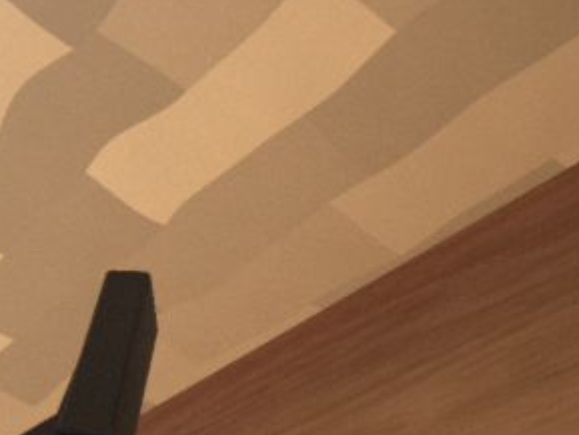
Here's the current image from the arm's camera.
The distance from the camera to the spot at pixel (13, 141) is 37.8 centimetres.
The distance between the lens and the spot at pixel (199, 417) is 62.6 centimetres.
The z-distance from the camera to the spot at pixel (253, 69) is 33.5 centimetres.
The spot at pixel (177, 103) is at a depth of 35.3 centimetres.
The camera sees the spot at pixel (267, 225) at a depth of 41.6 centimetres.
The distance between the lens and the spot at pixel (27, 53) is 33.4 centimetres.
